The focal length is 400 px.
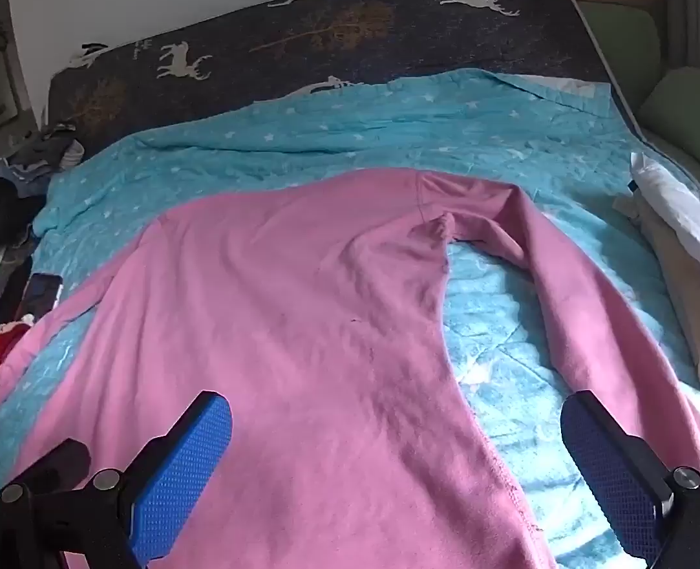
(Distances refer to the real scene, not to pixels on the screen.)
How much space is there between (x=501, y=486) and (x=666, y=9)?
4.904 ft

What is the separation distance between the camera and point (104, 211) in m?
0.84

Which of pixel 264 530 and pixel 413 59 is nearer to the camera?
pixel 264 530

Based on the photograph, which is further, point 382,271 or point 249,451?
point 382,271

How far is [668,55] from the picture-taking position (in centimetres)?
81.7

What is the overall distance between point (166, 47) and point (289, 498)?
1372 millimetres

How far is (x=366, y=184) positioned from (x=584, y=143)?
0.48 metres

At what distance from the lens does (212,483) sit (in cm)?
20.1

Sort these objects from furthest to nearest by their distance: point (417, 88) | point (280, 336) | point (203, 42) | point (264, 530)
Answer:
point (203, 42)
point (417, 88)
point (280, 336)
point (264, 530)

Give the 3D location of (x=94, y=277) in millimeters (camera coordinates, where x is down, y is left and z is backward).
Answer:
(-8, 337, -444)

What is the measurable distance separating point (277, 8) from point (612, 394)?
1292mm

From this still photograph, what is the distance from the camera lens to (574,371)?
8.33 inches

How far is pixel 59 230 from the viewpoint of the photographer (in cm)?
86.9

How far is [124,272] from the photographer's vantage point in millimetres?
410

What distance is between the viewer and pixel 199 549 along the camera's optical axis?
0.17 m

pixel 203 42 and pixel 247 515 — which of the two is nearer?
pixel 247 515

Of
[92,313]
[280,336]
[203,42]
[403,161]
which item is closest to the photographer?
[280,336]

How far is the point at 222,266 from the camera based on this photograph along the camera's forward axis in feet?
1.25

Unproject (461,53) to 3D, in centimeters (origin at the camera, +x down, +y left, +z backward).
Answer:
(-59.2, -26.8, -86.3)

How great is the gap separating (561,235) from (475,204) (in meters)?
0.10

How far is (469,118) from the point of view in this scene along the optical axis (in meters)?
0.77

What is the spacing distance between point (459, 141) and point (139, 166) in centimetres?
80.9

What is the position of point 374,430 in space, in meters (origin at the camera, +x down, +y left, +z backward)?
(0.081, -0.012, -0.210)
